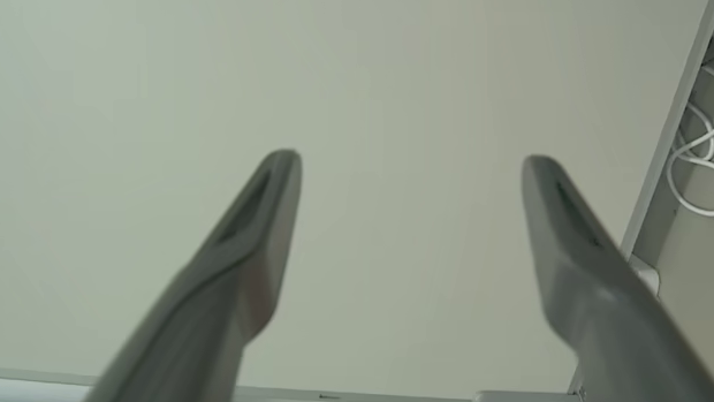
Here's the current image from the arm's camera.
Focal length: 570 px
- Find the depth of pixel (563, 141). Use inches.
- Roughly 29.0 inches.
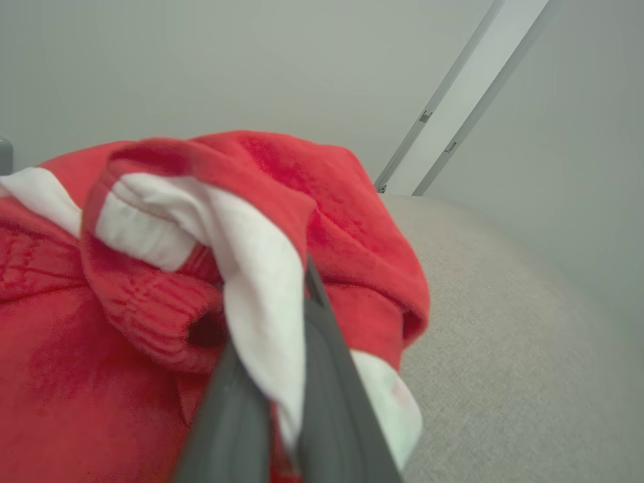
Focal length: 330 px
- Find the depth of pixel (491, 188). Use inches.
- Roughly 35.7 inches.
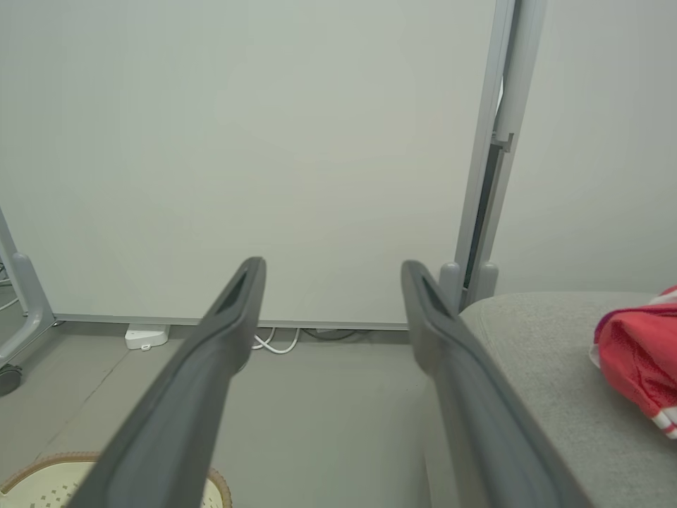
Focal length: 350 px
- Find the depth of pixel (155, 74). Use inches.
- Roughly 22.6 inches.
